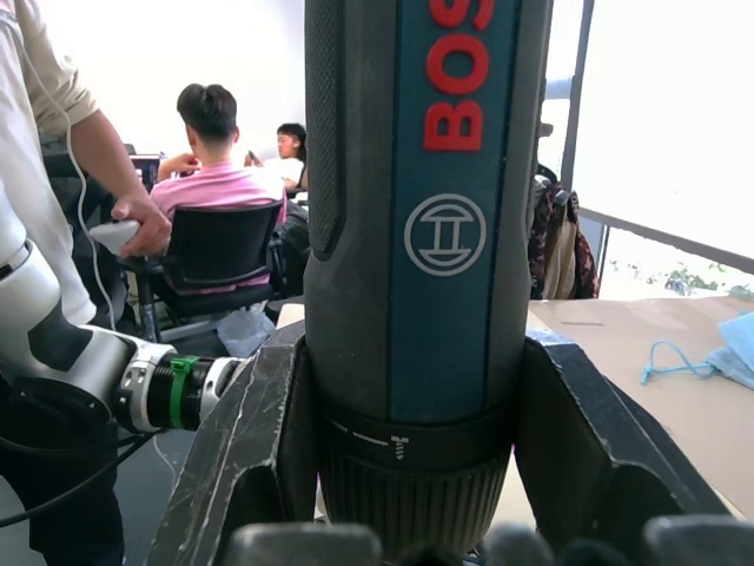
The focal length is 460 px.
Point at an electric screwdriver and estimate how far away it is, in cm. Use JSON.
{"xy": [425, 89], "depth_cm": 5.9}
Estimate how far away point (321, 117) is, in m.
0.065
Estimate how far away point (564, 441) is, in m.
0.067
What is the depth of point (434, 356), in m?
0.069
